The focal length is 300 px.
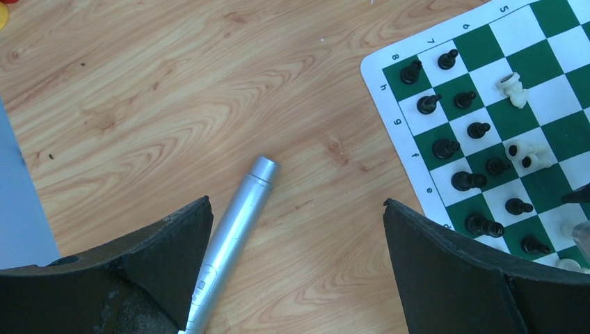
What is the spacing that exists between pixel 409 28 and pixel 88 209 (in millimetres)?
391

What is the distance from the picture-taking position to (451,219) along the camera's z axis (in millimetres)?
284

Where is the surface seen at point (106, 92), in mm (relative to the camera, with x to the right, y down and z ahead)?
(-218, -86, 334)

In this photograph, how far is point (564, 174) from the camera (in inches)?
10.83

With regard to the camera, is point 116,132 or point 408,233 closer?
point 408,233

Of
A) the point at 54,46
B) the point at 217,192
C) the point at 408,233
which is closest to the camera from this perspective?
the point at 408,233

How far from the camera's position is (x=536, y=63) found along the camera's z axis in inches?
11.16

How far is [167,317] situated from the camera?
99 millimetres

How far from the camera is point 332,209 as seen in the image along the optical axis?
299 millimetres

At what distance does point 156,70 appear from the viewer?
32.9cm

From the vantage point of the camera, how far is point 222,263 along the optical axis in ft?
0.913

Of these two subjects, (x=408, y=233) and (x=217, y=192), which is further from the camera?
(x=217, y=192)

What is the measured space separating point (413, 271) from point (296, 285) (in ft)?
0.679

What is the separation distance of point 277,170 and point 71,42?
288 millimetres

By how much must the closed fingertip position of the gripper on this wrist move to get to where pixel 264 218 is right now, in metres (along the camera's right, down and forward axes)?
(-0.035, 0.032, 0.156)

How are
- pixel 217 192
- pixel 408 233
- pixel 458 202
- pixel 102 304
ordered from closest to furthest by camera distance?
pixel 102 304
pixel 408 233
pixel 458 202
pixel 217 192

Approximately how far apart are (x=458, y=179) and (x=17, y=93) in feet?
1.606

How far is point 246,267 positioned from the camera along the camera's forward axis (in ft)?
1.001

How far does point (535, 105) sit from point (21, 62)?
55.5 cm

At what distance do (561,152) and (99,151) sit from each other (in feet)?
1.537

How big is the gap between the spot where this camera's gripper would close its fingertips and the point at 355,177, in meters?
0.159

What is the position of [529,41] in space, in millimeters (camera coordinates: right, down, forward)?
(220, -123, 285)

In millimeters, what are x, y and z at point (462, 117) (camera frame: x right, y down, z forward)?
(156, -51, 289)

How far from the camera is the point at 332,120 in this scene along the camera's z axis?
0.996ft

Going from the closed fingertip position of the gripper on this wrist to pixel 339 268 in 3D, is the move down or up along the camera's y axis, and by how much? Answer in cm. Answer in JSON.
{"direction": "down", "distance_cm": 7.9}

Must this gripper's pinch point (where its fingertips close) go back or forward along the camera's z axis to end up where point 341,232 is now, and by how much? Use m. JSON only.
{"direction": "forward", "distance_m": 0.147}

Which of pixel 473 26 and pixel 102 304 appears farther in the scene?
pixel 473 26
